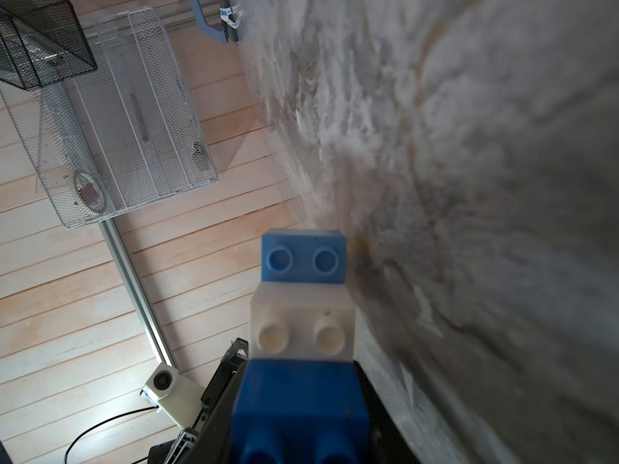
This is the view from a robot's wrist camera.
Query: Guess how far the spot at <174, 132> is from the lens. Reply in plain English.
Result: Roughly 52.2 cm.
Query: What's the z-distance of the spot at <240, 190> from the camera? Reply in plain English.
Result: Approximately 66.6 cm.
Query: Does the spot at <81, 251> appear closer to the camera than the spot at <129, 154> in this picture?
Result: no
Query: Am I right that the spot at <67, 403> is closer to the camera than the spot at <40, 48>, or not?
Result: no
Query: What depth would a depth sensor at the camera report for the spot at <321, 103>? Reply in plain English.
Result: It's roughly 9.5 cm from the lens.
